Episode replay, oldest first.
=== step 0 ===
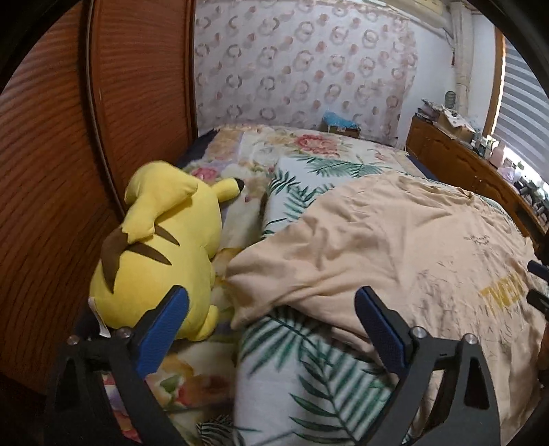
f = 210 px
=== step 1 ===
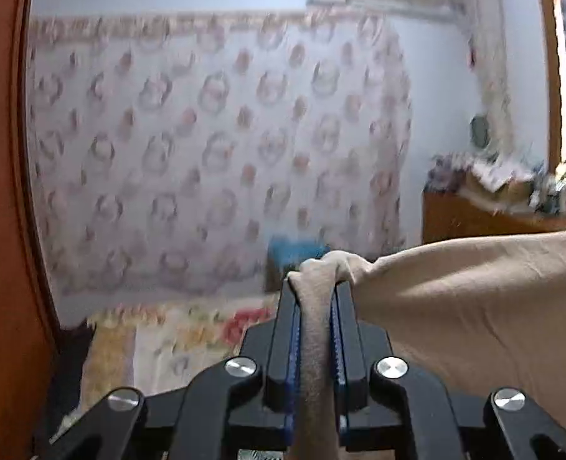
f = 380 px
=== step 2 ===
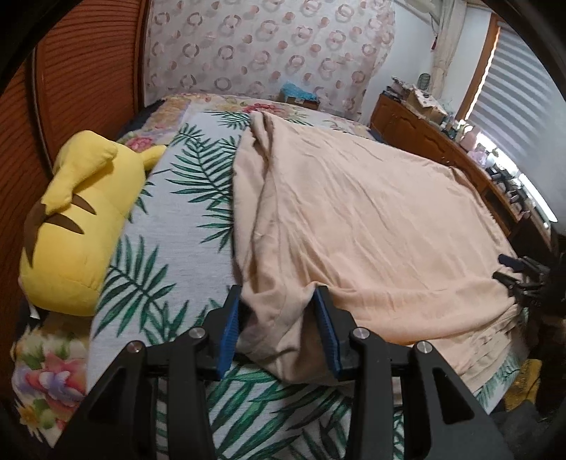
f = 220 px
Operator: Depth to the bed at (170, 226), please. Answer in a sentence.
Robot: By my estimate, the bed at (170, 226) is 14.9 centimetres from the camera.
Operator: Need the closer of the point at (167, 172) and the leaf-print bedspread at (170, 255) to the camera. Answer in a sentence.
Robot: Of the point at (167, 172) and the leaf-print bedspread at (170, 255), the one in front from the camera's view is the leaf-print bedspread at (170, 255).
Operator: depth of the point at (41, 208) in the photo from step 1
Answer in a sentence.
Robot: The range from the camera to the point at (41, 208) in the photo from step 1 is 184.2 centimetres.
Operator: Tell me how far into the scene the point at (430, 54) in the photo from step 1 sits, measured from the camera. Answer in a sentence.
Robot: The camera sees the point at (430, 54) in the photo from step 1 at a depth of 219.8 centimetres.
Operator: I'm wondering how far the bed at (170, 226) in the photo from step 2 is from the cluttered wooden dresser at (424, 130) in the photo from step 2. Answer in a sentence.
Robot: As the crow flies, the cluttered wooden dresser at (424, 130) in the photo from step 2 to the bed at (170, 226) in the photo from step 2 is 193.0 centimetres.
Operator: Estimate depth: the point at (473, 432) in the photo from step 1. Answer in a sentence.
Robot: By my estimate, the point at (473, 432) in the photo from step 1 is 5.9 centimetres from the camera.
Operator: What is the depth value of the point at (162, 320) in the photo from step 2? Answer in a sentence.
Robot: In camera coordinates, the point at (162, 320) in the photo from step 2 has a depth of 10.6 centimetres.
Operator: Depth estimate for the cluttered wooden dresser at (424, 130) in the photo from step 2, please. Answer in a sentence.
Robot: By my estimate, the cluttered wooden dresser at (424, 130) in the photo from step 2 is 134.5 centimetres from the camera.
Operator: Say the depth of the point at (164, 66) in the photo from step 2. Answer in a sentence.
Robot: The point at (164, 66) in the photo from step 2 lies at roughly 129.4 centimetres from the camera.
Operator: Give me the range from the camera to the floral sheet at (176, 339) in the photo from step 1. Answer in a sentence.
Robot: The depth at the floral sheet at (176, 339) in the photo from step 1 is 123.3 centimetres.
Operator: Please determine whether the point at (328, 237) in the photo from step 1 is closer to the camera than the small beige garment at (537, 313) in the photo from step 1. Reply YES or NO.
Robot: NO
